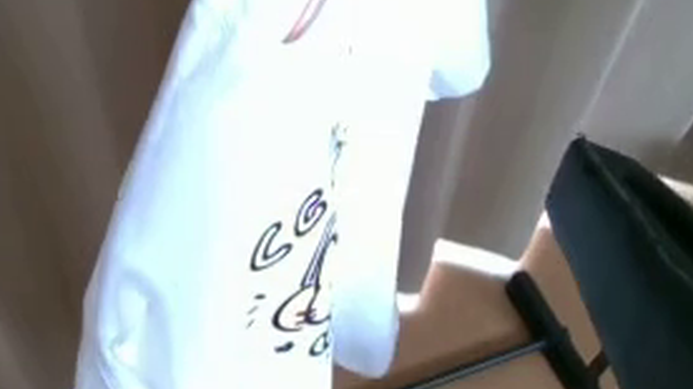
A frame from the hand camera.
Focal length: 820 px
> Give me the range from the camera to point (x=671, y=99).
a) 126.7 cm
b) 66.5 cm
a)
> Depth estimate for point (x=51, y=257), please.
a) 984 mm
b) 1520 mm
a)
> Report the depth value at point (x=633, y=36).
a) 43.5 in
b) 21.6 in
a)
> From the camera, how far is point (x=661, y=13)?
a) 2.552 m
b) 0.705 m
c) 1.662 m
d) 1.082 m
d)
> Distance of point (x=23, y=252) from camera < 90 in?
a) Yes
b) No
a)
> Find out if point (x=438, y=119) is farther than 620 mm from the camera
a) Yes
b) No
a)
